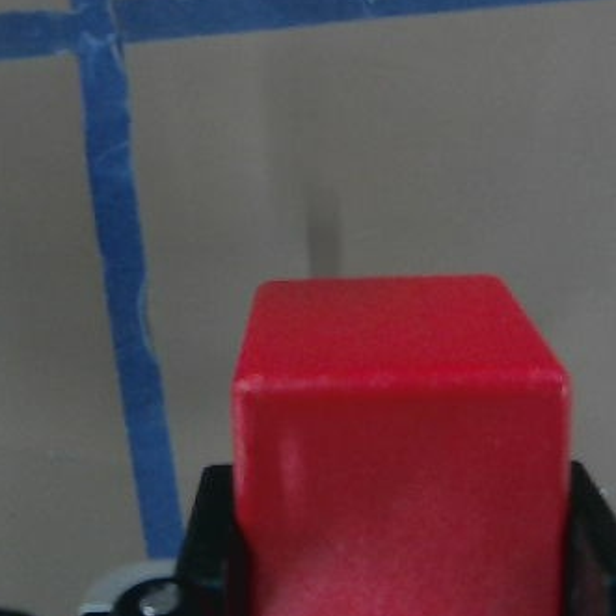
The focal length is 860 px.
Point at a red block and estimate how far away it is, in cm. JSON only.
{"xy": [402, 402], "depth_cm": 13.1}
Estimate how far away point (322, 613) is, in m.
0.137
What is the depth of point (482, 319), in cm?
15.6
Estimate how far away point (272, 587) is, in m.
0.136
